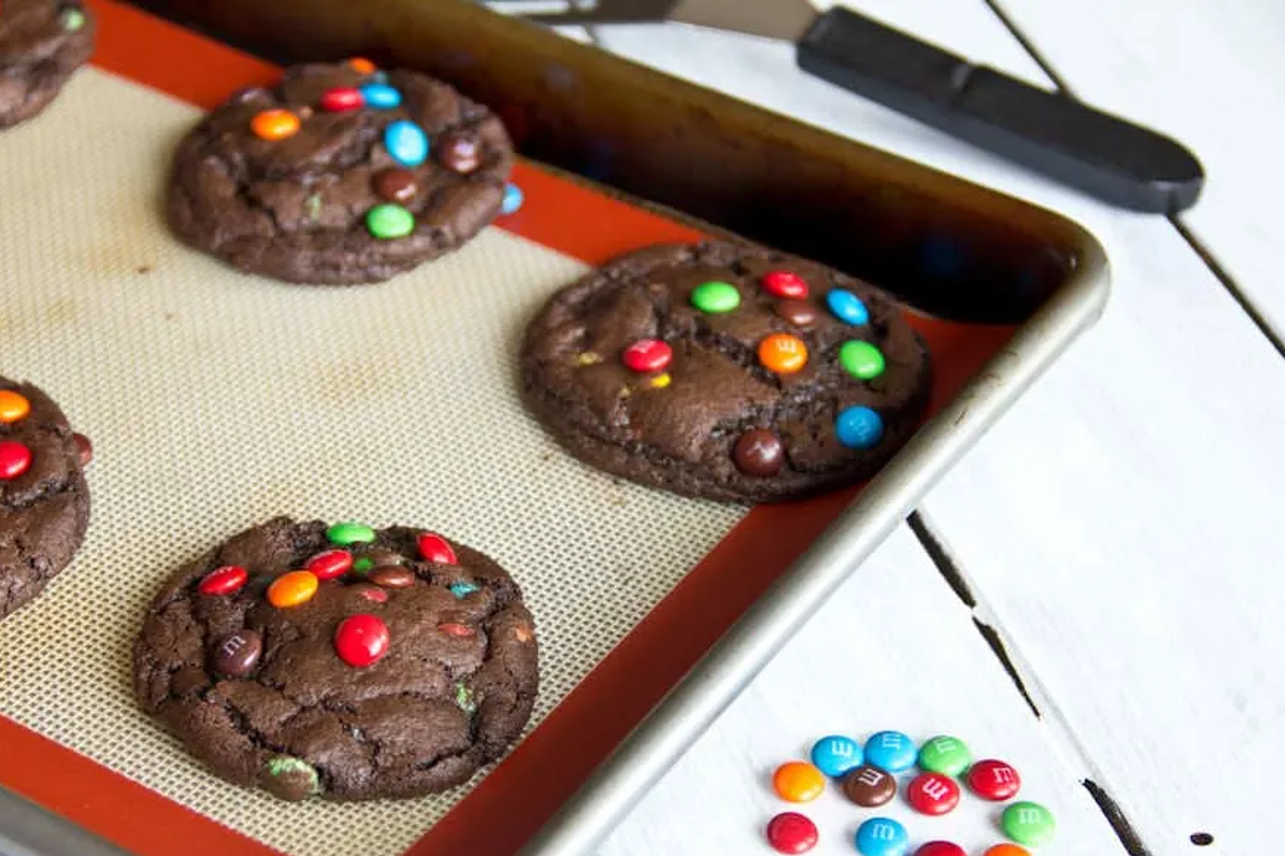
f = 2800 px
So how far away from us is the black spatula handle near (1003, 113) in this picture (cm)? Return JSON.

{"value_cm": 82.2}

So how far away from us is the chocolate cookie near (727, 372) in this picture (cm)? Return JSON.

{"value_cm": 70.8}

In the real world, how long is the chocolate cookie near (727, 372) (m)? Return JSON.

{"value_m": 0.104}

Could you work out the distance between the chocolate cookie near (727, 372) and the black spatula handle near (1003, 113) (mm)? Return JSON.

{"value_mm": 165}

